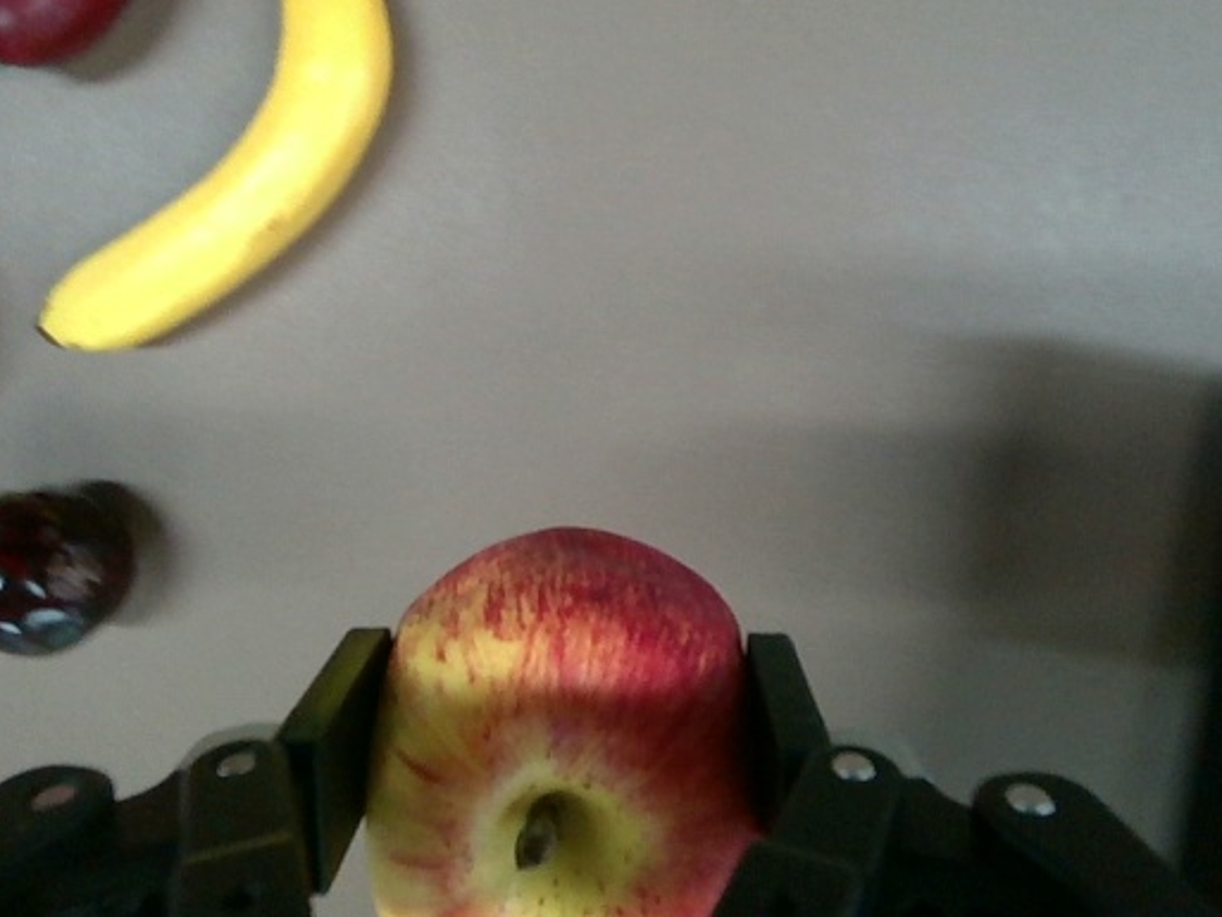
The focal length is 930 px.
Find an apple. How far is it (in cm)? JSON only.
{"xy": [560, 768], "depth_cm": 13.1}
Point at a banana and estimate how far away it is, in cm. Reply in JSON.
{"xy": [175, 263], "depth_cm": 33.2}
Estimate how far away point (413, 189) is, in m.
0.365
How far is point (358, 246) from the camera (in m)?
0.368
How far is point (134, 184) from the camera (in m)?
0.362
